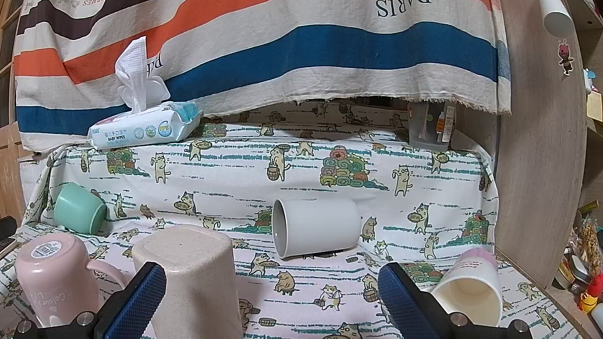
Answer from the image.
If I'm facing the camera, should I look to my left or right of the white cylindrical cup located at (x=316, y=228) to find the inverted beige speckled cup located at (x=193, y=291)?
Right.
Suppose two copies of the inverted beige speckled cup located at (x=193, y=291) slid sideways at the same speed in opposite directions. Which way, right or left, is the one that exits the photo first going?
Left.
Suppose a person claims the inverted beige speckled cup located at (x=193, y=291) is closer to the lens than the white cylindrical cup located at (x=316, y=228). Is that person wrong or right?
Right.
